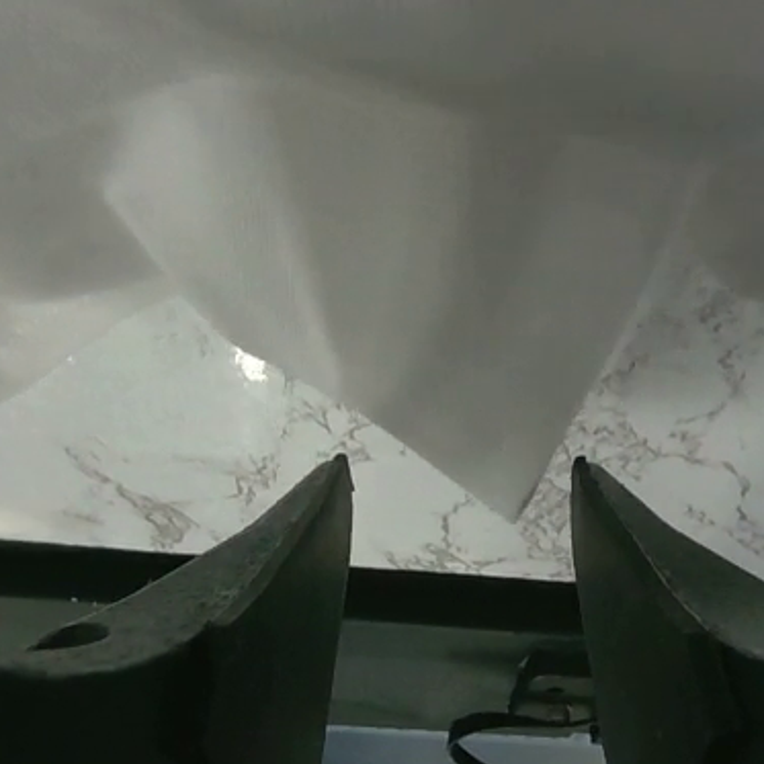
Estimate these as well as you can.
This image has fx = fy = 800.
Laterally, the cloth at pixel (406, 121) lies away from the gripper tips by 0.007 metres left.
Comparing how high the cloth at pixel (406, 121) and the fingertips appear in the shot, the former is higher.
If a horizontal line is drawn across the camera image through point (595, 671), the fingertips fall above it.
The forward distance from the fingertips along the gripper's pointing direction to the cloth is 0.018 metres.
